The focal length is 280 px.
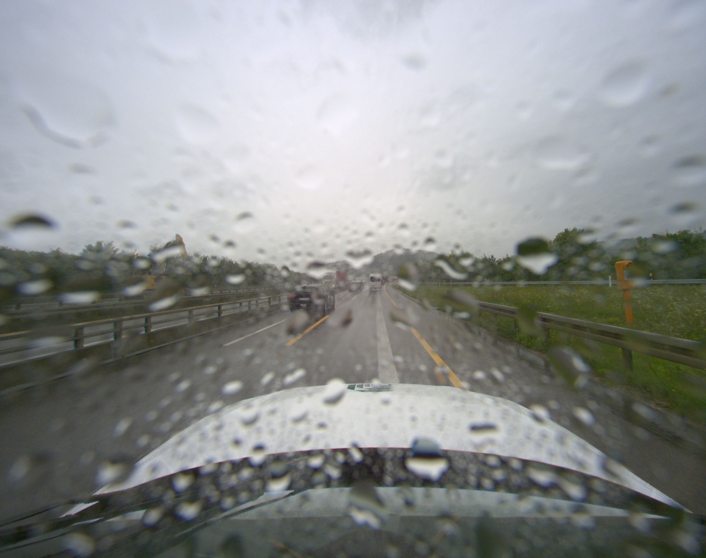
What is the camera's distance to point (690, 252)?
75.0 feet

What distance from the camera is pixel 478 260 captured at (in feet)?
182

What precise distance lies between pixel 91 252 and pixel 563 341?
55.0 m

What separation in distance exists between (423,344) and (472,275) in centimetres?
5497

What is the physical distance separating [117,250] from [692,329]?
189 feet

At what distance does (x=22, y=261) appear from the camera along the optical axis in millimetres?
32134

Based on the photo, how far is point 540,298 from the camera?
48.6ft

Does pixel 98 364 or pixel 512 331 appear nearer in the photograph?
pixel 98 364

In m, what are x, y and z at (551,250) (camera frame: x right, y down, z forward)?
(27.20, -3.89, 36.92)

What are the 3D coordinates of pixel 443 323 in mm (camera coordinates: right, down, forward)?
(3186, 1542, 9611)

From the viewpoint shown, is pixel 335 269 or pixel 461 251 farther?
pixel 461 251

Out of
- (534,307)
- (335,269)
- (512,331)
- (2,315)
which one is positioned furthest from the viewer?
(335,269)

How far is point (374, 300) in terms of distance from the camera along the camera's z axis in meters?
41.6

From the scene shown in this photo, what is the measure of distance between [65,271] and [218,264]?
32837mm

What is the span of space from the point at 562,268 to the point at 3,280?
6118 centimetres

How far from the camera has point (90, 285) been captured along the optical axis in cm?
3867

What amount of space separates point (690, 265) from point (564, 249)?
465 inches

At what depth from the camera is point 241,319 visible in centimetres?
1117

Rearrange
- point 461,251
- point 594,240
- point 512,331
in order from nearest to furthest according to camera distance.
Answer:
1. point 512,331
2. point 594,240
3. point 461,251

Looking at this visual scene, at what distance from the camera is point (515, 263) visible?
43.7 m

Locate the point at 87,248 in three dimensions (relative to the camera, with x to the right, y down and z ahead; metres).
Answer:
(-37.55, -4.25, 41.65)

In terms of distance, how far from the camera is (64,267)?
120 feet

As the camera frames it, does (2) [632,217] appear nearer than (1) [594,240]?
Yes
